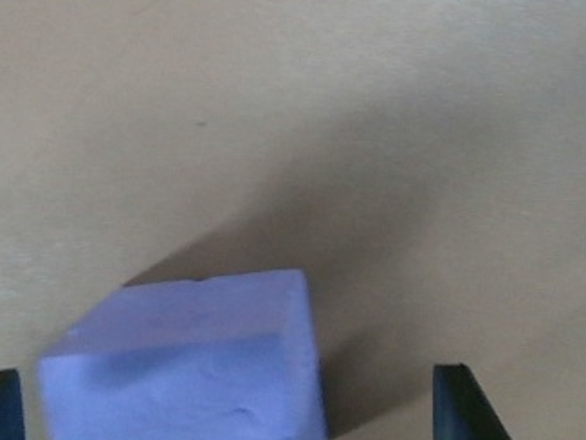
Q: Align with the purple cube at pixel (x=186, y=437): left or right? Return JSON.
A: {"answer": "left"}
